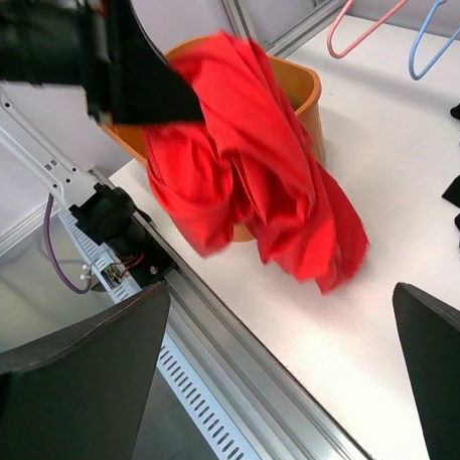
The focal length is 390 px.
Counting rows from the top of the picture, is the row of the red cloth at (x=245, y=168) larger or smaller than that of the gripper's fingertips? The row number is smaller for the red cloth at (x=245, y=168).
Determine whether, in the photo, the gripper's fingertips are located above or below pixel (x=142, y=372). The gripper's fingertips appear above pixel (x=142, y=372) in the photo.
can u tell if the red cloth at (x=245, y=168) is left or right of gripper Relative to the end effector, the red cloth at (x=245, y=168) falls on the left.
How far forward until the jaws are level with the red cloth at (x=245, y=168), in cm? Moving straight along its axis, the tool tip reaches the level of the red cloth at (x=245, y=168) after 18.3 cm.
